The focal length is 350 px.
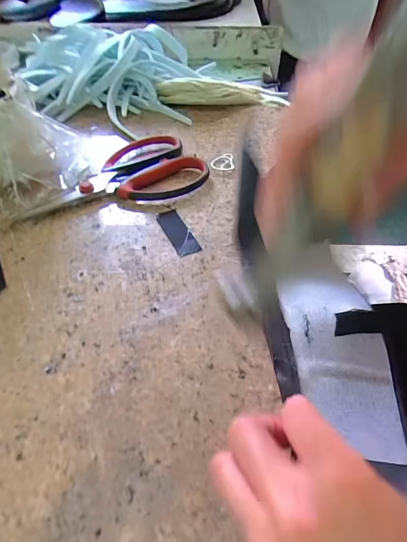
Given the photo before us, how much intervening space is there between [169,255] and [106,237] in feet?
0.20

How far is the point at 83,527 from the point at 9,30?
74.5 cm

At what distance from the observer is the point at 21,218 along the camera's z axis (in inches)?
12.38

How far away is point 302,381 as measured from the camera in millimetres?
213

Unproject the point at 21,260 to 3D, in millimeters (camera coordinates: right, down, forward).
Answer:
(-150, -8, 288)

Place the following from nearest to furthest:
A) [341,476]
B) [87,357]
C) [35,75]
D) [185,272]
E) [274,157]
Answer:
[341,476]
[87,357]
[185,272]
[274,157]
[35,75]

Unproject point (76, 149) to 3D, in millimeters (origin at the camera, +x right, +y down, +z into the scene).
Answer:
(-130, -124, 357)

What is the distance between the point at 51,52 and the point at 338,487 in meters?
0.56

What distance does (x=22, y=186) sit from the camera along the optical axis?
0.32 m

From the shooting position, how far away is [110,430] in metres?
0.20

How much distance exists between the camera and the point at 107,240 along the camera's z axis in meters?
0.30

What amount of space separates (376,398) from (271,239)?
13.0cm

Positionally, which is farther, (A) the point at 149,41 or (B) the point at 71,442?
(A) the point at 149,41

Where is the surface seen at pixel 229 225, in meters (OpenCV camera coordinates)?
(0.023, -0.041, 0.313)

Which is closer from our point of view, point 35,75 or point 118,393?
point 118,393

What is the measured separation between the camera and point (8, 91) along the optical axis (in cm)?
29.3

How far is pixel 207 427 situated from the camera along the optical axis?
0.675 feet

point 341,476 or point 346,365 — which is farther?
point 346,365

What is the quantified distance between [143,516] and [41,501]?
0.177ft

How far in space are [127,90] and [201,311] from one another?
1.165ft

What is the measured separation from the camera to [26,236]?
11.88 inches

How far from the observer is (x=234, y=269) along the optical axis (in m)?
0.28

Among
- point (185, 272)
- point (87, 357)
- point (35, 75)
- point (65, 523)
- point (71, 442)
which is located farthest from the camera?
point (35, 75)
